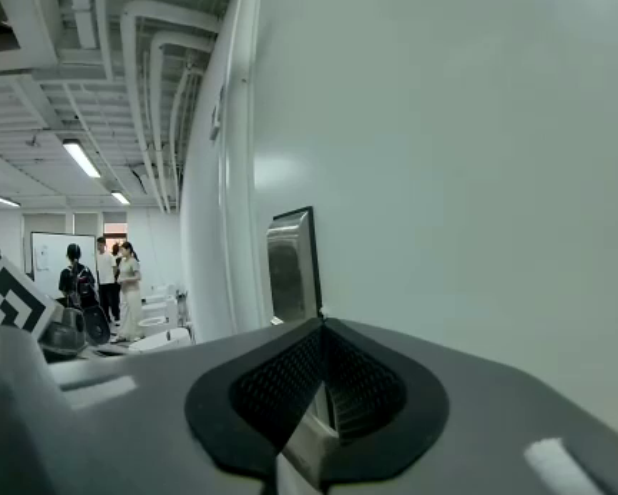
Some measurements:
(1) Depth reading at point column 186, row 132 (centimetres)? Round it. Just the number.
Solution: 164
(2) point column 239, row 358 further than 4.8 centimetres from cam
True or false?
Solution: true
(3) Using depth, how far is point column 425, row 36 from point column 421, row 352 (centimetres)? Round it. Just the number.
Solution: 15
(4) Give the depth of point column 322, row 37 relative to the camera. [centimetres] Round it. Just the number.
Solution: 13
